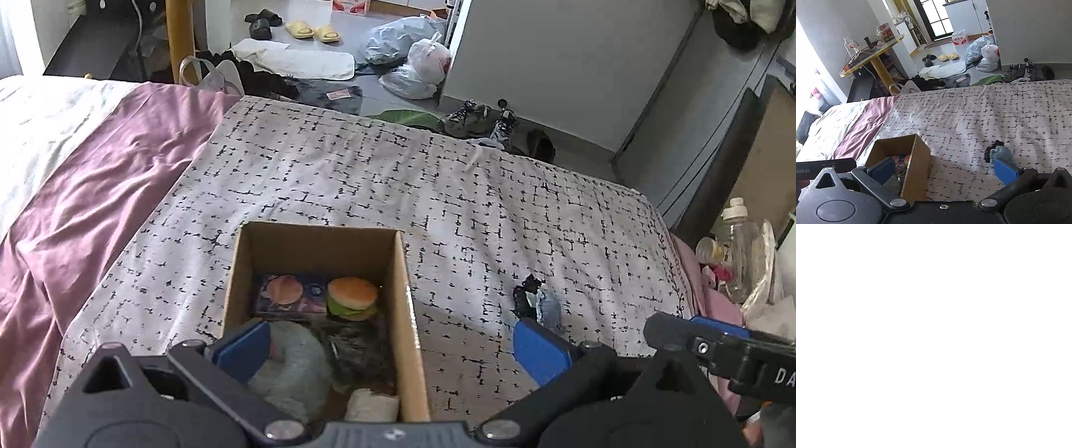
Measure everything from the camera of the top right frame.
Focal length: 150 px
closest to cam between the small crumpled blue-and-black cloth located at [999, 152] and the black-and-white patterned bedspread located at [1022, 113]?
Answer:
The small crumpled blue-and-black cloth.
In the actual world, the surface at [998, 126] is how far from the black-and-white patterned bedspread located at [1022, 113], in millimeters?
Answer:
Approximately 95 millimeters.
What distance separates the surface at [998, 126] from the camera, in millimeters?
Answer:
Approximately 419 millimeters.
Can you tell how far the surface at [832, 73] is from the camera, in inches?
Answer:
Approximately 57.1 inches.
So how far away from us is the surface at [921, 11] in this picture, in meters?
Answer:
Approximately 2.762 meters.
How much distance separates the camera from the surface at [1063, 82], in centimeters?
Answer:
Approximately 41.3 centimeters.
